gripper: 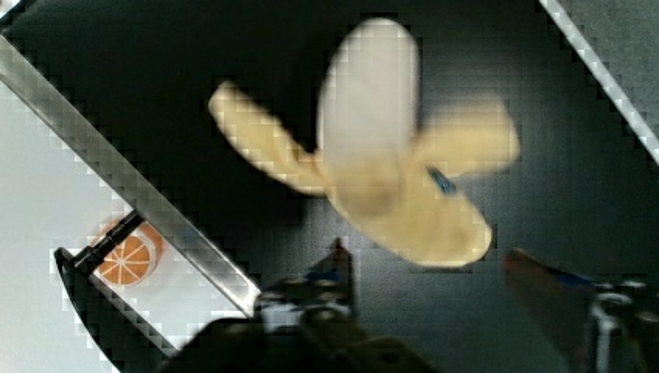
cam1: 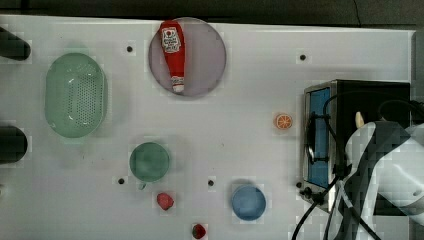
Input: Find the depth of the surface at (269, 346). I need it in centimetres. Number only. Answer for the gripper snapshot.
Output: 10.6
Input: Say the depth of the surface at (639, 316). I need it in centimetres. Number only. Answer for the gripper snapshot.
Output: 11.2
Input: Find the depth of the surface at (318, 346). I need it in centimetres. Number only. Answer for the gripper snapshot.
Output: 9.7
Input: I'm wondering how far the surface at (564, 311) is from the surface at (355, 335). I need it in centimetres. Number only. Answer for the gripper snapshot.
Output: 7.1
